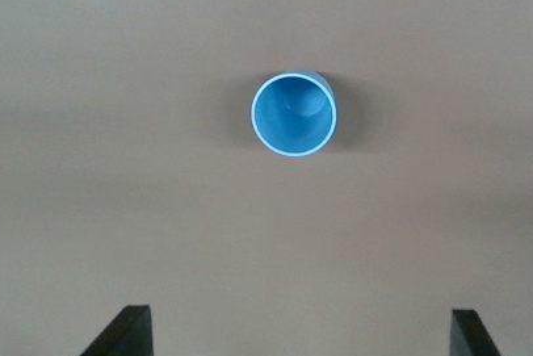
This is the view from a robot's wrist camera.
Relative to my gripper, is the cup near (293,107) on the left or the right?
Left.
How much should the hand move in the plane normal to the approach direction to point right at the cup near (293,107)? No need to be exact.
4 centimeters to the left, 4 centimeters up.
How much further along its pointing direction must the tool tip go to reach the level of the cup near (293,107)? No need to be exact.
42 centimeters.
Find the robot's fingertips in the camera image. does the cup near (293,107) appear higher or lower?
Higher.
